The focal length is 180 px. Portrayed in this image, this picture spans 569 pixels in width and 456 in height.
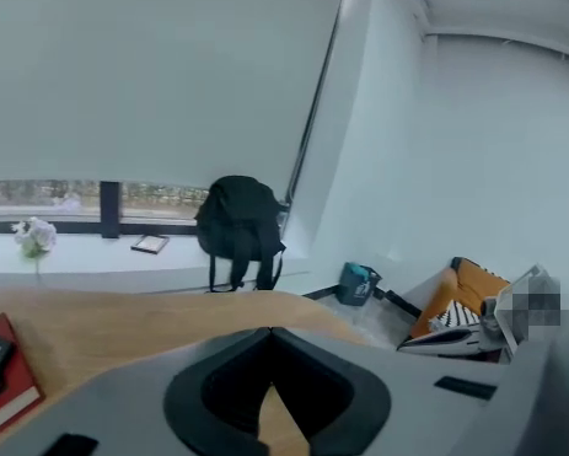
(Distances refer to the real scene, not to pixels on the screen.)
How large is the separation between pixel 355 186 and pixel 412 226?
2.688 ft

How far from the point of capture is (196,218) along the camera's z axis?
70.4 centimetres

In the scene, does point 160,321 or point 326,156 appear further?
point 326,156

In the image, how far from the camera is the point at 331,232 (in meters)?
1.06

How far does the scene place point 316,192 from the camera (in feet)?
3.21

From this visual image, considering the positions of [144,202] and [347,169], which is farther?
[347,169]

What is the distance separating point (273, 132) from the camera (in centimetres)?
86.0

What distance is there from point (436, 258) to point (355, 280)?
0.75 metres

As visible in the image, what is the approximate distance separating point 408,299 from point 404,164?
3.854ft

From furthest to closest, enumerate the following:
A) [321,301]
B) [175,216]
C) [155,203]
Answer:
[321,301] → [175,216] → [155,203]

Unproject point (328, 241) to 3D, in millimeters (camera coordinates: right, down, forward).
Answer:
(260, 78, 1076)

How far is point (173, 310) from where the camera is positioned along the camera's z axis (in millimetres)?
315

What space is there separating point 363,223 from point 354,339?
1.02 meters

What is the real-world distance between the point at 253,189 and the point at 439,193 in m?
1.50

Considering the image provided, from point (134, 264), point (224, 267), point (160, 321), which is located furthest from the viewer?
point (224, 267)

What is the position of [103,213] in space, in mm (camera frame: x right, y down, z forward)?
(-672, -65, 514)

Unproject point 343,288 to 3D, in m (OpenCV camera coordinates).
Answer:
(0.453, 0.454, 1.345)

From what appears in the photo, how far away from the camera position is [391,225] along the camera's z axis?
61.96 inches

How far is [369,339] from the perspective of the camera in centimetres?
99.2

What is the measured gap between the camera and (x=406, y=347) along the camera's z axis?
0.19m

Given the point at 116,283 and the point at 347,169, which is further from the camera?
the point at 347,169

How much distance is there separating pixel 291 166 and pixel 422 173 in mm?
1200

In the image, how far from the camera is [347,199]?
104.0cm
